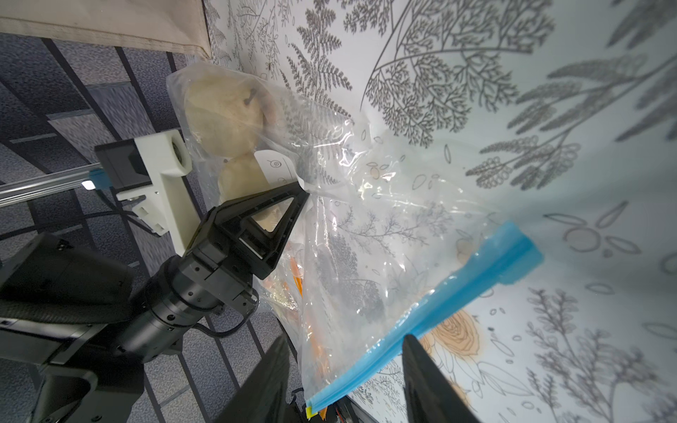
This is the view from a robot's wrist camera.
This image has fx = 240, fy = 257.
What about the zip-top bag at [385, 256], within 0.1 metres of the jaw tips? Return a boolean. True
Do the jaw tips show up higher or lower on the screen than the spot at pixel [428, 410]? Higher
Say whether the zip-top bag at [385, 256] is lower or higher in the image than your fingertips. Higher
